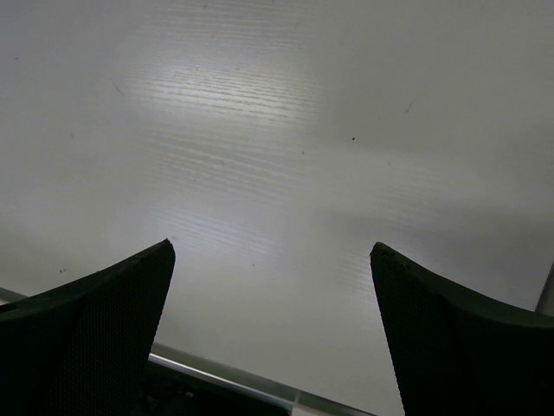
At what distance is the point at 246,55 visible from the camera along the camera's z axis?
0.27 m

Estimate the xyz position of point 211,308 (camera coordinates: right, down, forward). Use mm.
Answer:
(-70, 100, 327)

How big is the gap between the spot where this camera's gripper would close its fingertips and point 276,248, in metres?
0.15

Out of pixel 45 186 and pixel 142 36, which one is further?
pixel 45 186

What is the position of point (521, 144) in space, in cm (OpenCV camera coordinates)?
(16.2, -4.2, 23.0)

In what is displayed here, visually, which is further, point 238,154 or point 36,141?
point 36,141

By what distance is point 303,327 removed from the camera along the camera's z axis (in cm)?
30.4

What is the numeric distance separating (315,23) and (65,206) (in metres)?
0.30

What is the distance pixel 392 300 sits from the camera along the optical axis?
4.63 inches

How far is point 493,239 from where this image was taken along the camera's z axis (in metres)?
0.25

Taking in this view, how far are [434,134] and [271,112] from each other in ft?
0.41

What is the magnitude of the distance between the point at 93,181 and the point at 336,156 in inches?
9.35

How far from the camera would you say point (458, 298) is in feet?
0.28

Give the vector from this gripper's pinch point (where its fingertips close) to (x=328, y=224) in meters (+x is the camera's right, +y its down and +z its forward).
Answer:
(0.042, -0.003, 0.129)

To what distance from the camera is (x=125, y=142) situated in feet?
1.02

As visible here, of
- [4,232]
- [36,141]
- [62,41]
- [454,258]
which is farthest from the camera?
[4,232]

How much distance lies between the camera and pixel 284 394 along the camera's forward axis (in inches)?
12.86

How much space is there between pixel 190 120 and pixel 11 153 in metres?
0.21

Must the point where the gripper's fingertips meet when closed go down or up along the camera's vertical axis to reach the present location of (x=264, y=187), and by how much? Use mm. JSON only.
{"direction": "up", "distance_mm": 34}

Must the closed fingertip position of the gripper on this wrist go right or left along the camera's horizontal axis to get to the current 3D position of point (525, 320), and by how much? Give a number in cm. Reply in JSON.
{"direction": "right", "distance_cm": 5.4}

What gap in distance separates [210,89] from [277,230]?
130mm

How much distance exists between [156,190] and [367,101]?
0.20 meters

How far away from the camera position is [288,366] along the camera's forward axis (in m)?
0.32

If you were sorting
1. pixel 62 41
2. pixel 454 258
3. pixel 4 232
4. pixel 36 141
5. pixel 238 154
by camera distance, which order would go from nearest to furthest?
1. pixel 454 258
2. pixel 238 154
3. pixel 62 41
4. pixel 36 141
5. pixel 4 232

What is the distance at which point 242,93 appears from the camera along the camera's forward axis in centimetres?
27.3

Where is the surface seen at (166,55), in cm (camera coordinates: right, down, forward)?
(-9.9, -12.6, 28.4)

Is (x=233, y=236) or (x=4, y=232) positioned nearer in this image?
(x=233, y=236)
